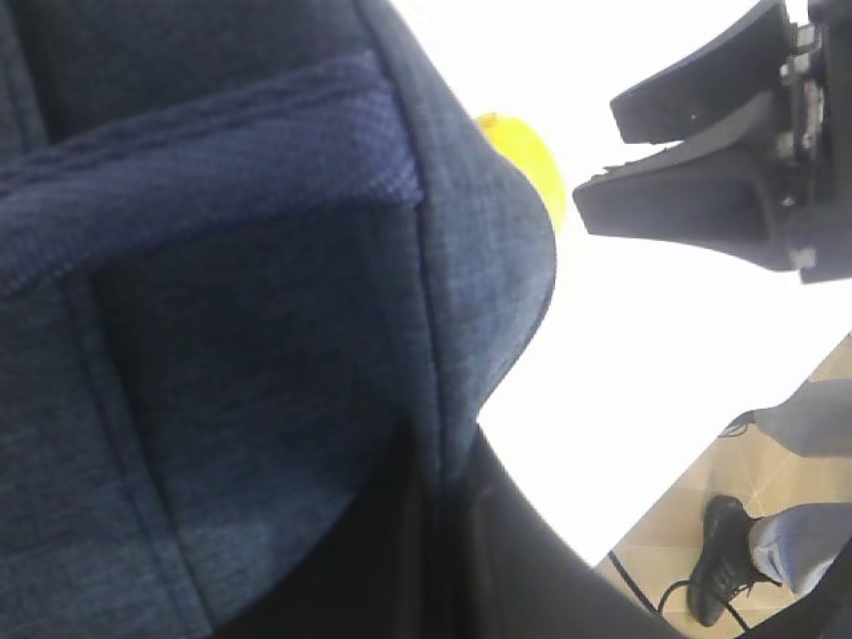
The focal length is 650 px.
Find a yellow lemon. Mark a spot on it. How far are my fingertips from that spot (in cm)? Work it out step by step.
Where the fingertips would meet: at (441, 491), depth: about 12.0 cm
Yellow lemon: at (510, 133), depth: about 27.0 cm
Forward = object depth - fingertip depth = 27.0 - 12.0 = 15.0 cm
Right of the fingertips: about 3.2 cm
Down from the fingertips: about -10.3 cm
Distance = sqrt(forward^2 + right^2 + down^2) = sqrt(15.0^2 + 3.2^2 + (-10.3)^2) = 18.5 cm
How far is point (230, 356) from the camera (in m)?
0.12
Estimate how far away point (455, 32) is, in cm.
29.6
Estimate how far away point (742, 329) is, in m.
0.43
